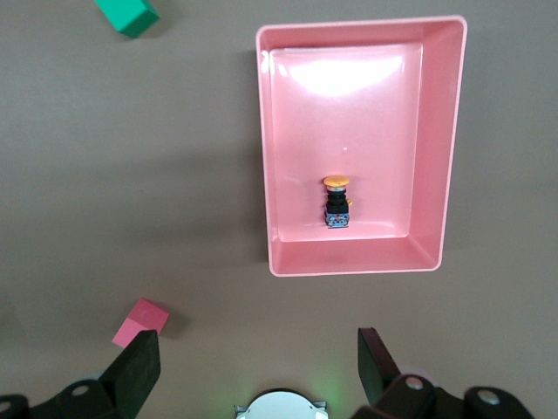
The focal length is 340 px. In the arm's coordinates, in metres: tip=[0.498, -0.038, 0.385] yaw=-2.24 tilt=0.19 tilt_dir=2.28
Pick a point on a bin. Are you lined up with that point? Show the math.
Bin: pixel (266, 175)
Spot straight below the gripper: (280, 174)
Error right in the image ≈ -0.016 m
Error up in the image ≈ 0.020 m
Image right, in the arm's axes = (cos(yaw), sin(yaw)) = (cos(-2.24), sin(-2.24)) = (-0.620, -0.784)
Image up, in the arm's axes = (-sin(yaw), cos(yaw)) = (0.784, -0.620)
Move = error right · image right + error up · image up = -0.016 · (-0.620, -0.784) + 0.020 · (0.784, -0.620) = (0.026, 0.000) m
Goal = tip + move = (0.498, -0.038) + (0.026, 0.000) = (0.524, -0.038) m
Length of the move = √(0.026² + 0.000²) = 0.026 m
Lined up (within 0.02 m)? 0.026 ≥ 0.02, so no
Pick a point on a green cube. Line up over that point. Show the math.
Green cube: pixel (128, 15)
Spot straight below the gripper: (280, 174)
Error right in the image ≈ -0.190 m
Error up in the image ≈ 0.217 m
Image right, in the arm's axes = (cos(yaw), sin(yaw)) = (cos(-2.24), sin(-2.24)) = (-0.620, -0.784)
Image up, in the arm's axes = (-sin(yaw), cos(yaw)) = (0.784, -0.620)
Move = error right · image right + error up · image up = -0.190 · (-0.620, -0.784) + 0.217 · (0.784, -0.620) = (0.288, 0.014) m
Goal = tip + move = (0.498, -0.038) + (0.288, 0.014) = (0.786, -0.024) m
Length of the move = √(0.288² + 0.014²) = 0.288 m
Lined up already (within 0.02 m)? 0.288 ≥ 0.02, so no
